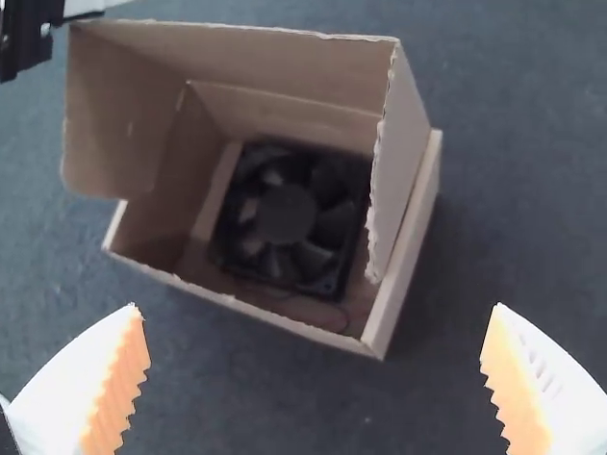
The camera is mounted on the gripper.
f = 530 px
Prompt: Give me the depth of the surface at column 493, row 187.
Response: 35.9 centimeters

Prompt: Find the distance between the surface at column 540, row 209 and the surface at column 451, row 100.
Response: 11.0 centimeters

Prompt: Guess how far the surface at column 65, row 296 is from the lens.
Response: 40.9 centimeters

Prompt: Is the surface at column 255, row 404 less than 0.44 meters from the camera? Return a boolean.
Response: true

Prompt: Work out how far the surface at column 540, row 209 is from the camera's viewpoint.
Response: 34.6 centimeters

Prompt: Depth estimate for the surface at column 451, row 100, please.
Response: 38.8 centimeters

